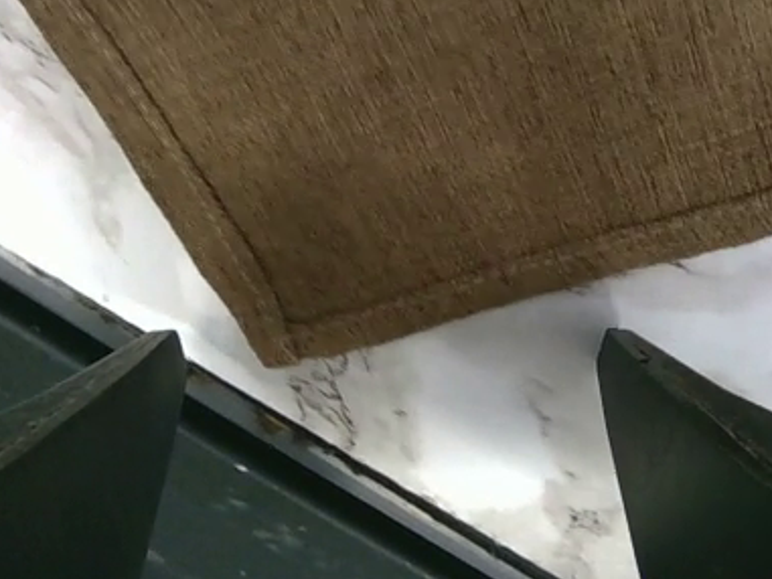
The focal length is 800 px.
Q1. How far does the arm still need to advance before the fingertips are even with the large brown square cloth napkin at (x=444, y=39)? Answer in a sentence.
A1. Only counting the approach direction, the large brown square cloth napkin at (x=444, y=39) is forward of the fingertip plane by 23 mm.

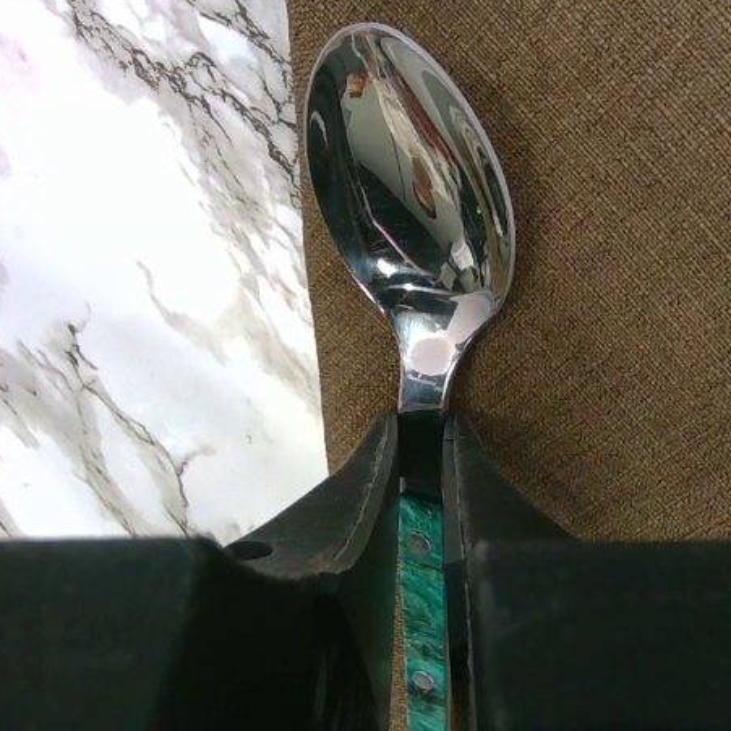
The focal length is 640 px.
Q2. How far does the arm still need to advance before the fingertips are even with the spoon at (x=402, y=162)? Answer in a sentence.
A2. Only counting the approach direction, the spoon at (x=402, y=162) is forward of the fingertip plane by 19 mm.

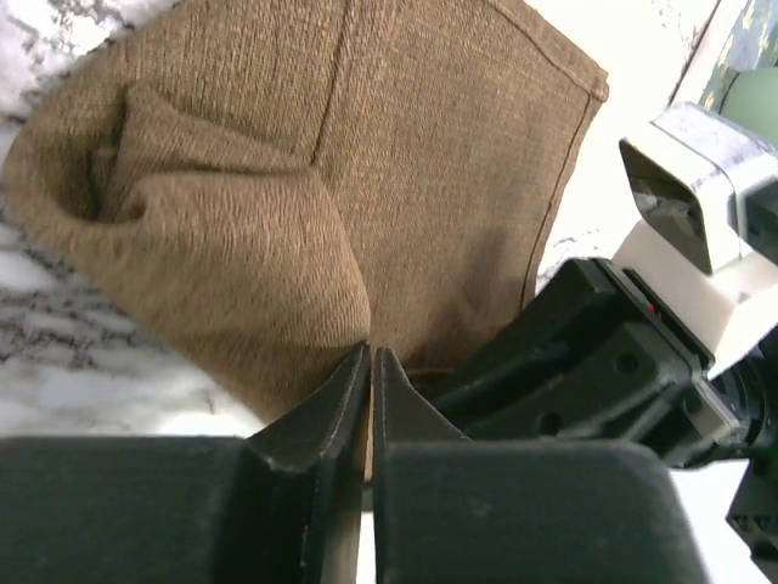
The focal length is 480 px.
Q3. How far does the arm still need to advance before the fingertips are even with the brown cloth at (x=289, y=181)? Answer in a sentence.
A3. Only counting the approach direction, the brown cloth at (x=289, y=181) is forward of the fingertip plane by 21 mm.

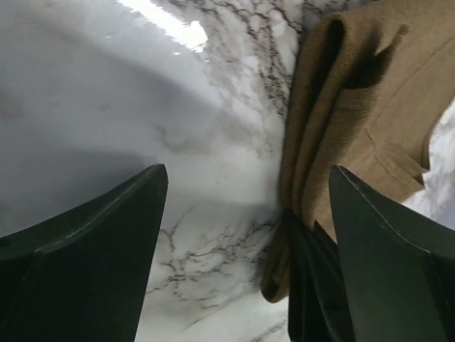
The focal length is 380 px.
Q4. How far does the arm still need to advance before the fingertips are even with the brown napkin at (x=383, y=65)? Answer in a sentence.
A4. Only counting the approach direction, the brown napkin at (x=383, y=65) is forward of the fingertip plane by 55 mm.

